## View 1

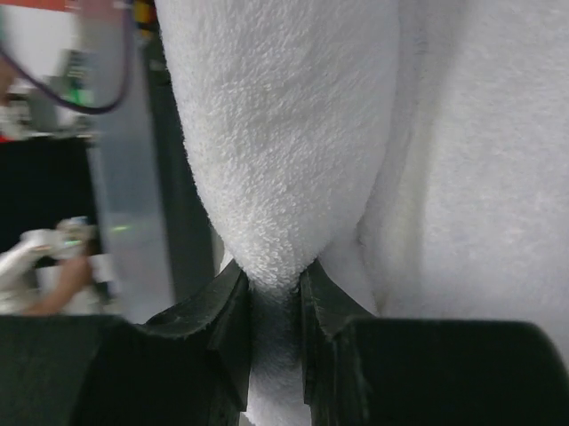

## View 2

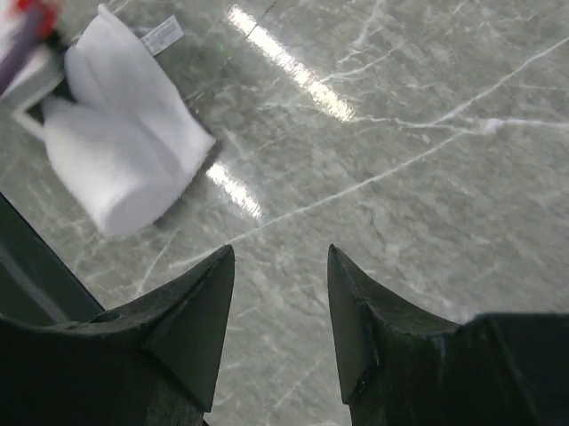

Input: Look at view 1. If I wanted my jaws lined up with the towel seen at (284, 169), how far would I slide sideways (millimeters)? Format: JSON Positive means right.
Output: {"right_mm": 3}
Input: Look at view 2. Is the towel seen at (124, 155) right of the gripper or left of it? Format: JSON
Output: {"answer": "left"}
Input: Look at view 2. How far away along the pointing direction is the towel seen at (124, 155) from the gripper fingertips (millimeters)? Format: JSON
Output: {"answer_mm": 168}
